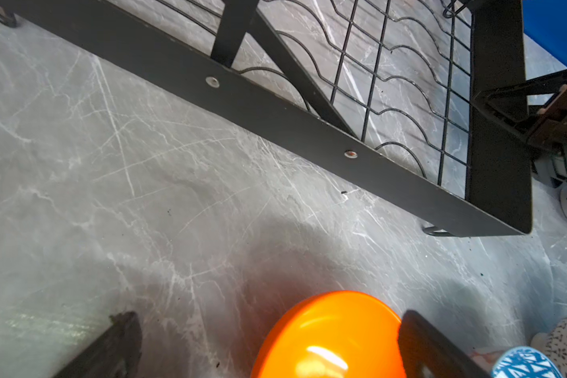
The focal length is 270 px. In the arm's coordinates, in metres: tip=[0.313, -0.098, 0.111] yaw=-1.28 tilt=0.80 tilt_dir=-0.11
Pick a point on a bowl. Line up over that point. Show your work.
Bowl: at (328, 368)
Going straight down, the gripper lands at: (215, 291)
Gap right in the image: about 0.068 m
Gap up in the image: about -0.043 m
Image right, in the arm's axes = (cos(yaw), sin(yaw)) = (cos(-1.28), sin(-1.28)) = (0.287, -0.958)
Image up, in the arm's axes = (-sin(yaw), cos(yaw)) = (0.958, 0.287)
Move = gap right * image right + gap up * image up = 0.068 * (0.287, -0.958) + (-0.043) * (0.958, 0.287) = (-0.022, -0.077) m
Goal = tip + move = (0.313, -0.098) + (-0.022, -0.077) = (0.291, -0.175) m
Distance to move = sqrt((-0.022)^2 + (-0.077)^2) = 0.080 m
Lined up already (within 0.02 m)? 0.080 >= 0.02, so no
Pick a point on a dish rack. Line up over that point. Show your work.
Dish rack: at (338, 43)
Going straight down, the gripper lands at: (215, 291)
Gap right in the image: about 0.109 m
Gap up in the image: about 0.208 m
Image right, in the arm's axes = (cos(yaw), sin(yaw)) = (cos(-1.28), sin(-1.28)) = (0.287, -0.958)
Image up, in the arm's axes = (-sin(yaw), cos(yaw)) = (0.958, 0.287)
Move = gap right * image right + gap up * image up = 0.109 * (0.287, -0.958) + 0.208 * (0.958, 0.287) = (0.231, -0.045) m
Goal = tip + move = (0.313, -0.098) + (0.231, -0.045) = (0.544, -0.143) m
Distance to move = sqrt(0.231^2 + (-0.045)^2) = 0.235 m
Lined up already (within 0.02 m)? 0.235 >= 0.02, so no
